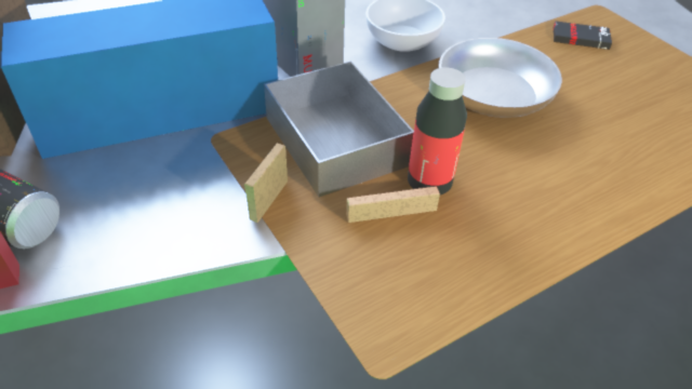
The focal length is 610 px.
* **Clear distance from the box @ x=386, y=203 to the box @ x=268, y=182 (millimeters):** 71mm
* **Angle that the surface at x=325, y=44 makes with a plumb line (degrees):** 0°
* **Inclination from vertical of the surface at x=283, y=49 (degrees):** 0°
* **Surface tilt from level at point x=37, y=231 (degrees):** 90°
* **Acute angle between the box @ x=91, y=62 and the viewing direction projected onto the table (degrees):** 68°
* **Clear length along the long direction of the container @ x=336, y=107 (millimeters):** 132mm
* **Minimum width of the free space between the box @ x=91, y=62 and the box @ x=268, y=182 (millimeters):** 107mm
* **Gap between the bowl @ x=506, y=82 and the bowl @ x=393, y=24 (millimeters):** 37mm
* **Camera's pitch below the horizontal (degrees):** 46°
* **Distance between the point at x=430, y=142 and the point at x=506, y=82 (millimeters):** 221mm
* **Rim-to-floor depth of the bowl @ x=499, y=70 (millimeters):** 28mm
